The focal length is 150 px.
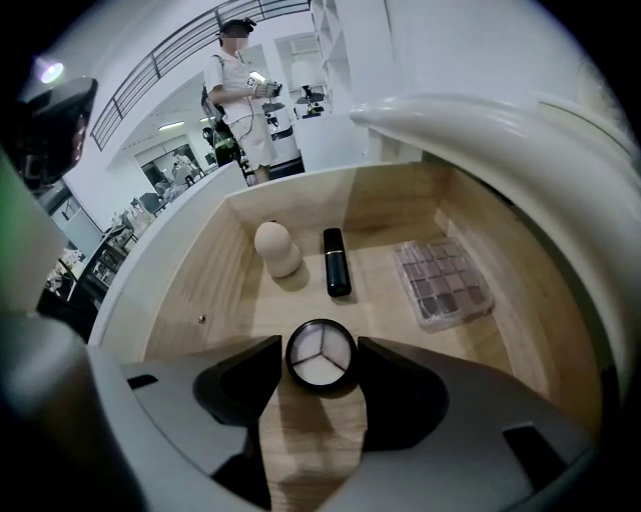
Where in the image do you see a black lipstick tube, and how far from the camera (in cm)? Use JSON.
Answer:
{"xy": [338, 263], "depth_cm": 13.6}

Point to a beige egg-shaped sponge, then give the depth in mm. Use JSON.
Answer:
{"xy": [277, 249], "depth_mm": 133}

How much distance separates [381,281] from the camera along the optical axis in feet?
0.45

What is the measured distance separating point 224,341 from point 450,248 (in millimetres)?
246

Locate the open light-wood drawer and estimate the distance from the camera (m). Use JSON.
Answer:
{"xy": [201, 291], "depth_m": 0.103}

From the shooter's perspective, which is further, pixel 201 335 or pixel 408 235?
pixel 408 235

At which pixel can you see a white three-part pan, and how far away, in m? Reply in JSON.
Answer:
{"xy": [321, 359], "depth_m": 0.095}

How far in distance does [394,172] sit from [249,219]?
165 mm

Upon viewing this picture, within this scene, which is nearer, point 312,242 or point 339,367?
point 339,367

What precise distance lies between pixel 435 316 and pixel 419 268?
48 mm

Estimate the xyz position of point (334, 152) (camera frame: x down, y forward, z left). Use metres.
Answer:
(-0.669, 0.780, -0.105)

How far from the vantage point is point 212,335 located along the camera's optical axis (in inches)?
4.14

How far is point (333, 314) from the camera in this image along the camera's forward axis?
0.13 m

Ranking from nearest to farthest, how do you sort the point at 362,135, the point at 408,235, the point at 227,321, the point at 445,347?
the point at 445,347 < the point at 227,321 < the point at 408,235 < the point at 362,135

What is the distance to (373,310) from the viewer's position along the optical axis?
123 millimetres

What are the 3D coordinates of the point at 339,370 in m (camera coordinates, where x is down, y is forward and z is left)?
(0.078, 0.097, -0.017)

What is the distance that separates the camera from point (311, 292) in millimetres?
144

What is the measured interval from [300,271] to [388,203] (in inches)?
4.89

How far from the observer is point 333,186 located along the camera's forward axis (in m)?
0.14

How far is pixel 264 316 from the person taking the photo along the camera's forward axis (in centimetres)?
13.5

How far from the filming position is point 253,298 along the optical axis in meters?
0.15
